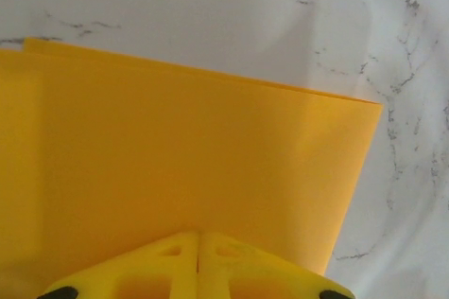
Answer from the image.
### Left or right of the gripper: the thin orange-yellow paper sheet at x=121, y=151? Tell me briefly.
Left!

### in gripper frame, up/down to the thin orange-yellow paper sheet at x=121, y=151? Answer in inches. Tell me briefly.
Nudge it 1.3 inches up.

